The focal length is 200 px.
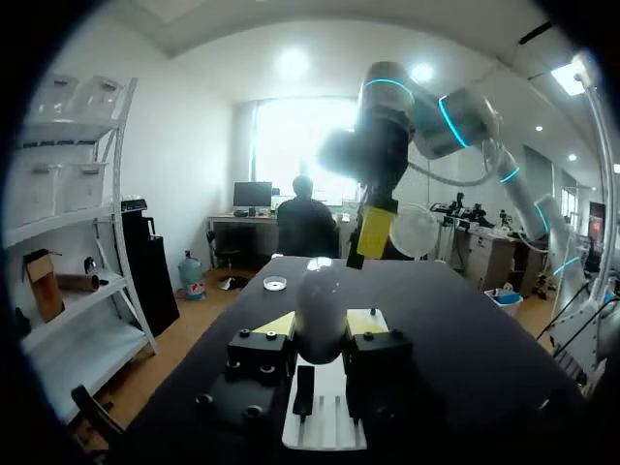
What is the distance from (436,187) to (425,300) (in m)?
2.760

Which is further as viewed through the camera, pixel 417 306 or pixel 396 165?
pixel 417 306

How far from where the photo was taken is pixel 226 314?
0.376 metres

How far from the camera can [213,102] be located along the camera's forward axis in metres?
2.039

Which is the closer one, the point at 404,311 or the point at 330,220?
the point at 404,311

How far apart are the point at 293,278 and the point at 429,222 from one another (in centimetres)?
107.2

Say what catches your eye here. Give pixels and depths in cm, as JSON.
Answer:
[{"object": "case", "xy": [322, 308], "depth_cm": 8.2}]

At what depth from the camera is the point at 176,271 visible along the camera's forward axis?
1.843 metres

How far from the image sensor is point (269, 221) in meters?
2.214

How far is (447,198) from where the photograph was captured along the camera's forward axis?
2.595m

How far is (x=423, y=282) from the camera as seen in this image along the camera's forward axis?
542mm

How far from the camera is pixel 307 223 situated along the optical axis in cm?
182.3

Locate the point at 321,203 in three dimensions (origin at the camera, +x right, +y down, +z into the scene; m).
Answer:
(0.017, -0.303, 1.855)

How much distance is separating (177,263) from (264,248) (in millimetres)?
1284

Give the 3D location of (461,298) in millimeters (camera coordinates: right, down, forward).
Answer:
(370, 161, 419)

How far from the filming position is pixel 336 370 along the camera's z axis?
0.241 m

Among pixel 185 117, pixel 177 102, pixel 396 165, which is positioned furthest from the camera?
pixel 185 117

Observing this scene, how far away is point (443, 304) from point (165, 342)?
1.682 meters
